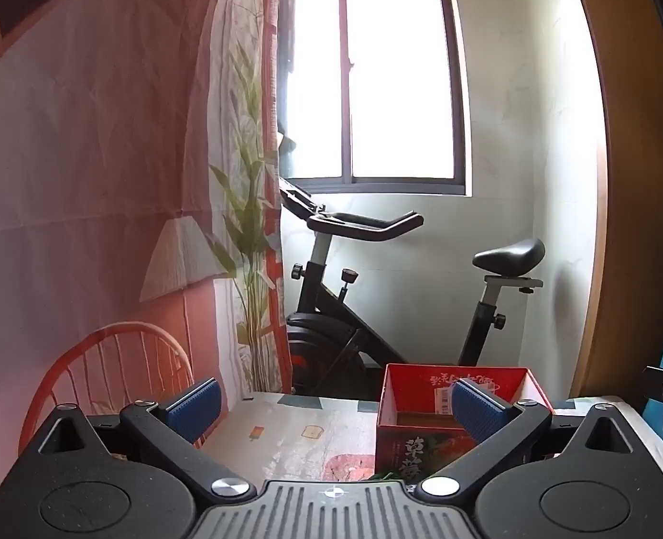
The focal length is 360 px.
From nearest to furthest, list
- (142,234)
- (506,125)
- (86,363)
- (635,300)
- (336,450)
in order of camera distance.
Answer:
(86,363), (142,234), (336,450), (635,300), (506,125)

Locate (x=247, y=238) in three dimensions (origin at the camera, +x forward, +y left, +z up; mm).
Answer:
(854, 203, 77)

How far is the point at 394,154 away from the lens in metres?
1.518

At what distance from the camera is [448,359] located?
1.441m

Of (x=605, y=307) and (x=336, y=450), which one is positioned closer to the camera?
(x=336, y=450)

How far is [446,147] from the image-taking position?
1463 mm

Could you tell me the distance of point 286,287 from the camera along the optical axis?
1.487m

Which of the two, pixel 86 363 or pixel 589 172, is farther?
pixel 589 172

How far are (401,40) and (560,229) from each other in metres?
1.104

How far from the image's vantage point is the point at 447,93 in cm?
141.3

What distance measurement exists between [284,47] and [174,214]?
1417 mm

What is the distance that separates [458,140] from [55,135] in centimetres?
147.8

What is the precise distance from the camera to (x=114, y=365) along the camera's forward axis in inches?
16.17

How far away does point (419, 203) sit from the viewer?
4.512 ft

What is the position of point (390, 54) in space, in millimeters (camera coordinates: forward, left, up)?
(1427, -265, 1002)

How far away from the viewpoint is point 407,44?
4.598 feet

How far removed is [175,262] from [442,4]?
1.667 meters

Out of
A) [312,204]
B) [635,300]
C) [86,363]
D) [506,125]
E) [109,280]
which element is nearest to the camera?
[86,363]

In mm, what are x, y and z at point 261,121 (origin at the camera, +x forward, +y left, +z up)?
(893, 188, 400)

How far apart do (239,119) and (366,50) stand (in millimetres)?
1021

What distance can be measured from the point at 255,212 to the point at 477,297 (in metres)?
0.967

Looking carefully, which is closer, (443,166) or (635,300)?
(635,300)

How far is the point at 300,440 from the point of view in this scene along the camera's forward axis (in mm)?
655
